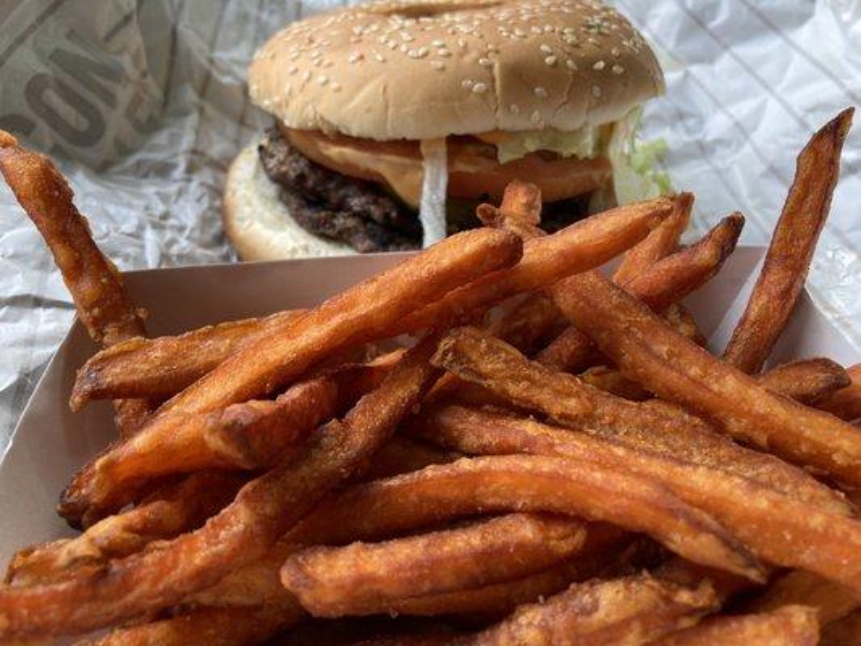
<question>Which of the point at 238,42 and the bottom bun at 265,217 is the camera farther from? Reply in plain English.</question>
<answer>It's the point at 238,42.</answer>
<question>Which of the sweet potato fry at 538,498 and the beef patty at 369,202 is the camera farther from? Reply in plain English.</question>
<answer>It's the beef patty.</answer>
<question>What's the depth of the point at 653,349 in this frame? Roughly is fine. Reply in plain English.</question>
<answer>256 mm from the camera.</answer>
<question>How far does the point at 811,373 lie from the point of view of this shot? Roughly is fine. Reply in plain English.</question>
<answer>Looks like 262 mm.</answer>
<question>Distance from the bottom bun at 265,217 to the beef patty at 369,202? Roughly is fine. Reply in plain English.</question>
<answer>Around 34 mm.</answer>
